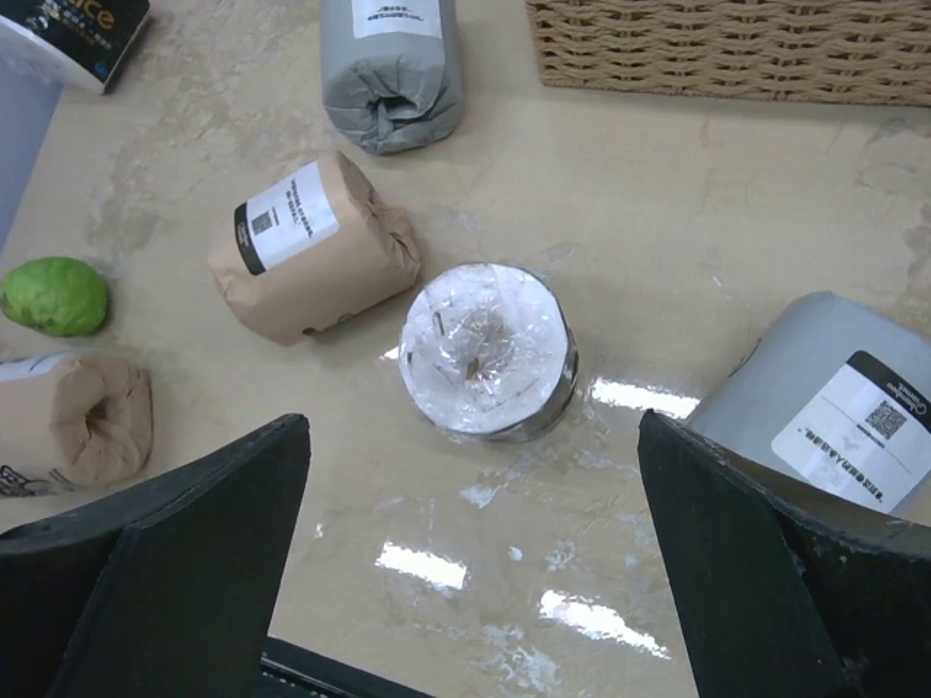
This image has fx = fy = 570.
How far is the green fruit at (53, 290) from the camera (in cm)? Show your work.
Physical span ~ 6.6 cm
Edges: (53, 258), (53, 335)
Span in pixels = 335 - 258 = 77 px
Depth = focal length * physical span / span in pixels = 570 * 6.6 / 77 = 48.9 cm
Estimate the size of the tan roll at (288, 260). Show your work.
Physical span ~ 13.5 cm
Edges: (222, 295), (390, 208)
Span in pixels = sqrt((390 - 222)**2 + (295 - 208)**2) = 189 px
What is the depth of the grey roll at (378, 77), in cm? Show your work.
Physical span ~ 10.1 cm
Edges: (322, 77), (461, 77)
Span in pixels = 461 - 322 = 139 px
Depth = focal length * physical span / span in pixels = 570 * 10.1 / 139 = 41.4 cm
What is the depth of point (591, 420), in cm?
40.3
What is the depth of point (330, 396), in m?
0.46
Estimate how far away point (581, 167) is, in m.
0.44
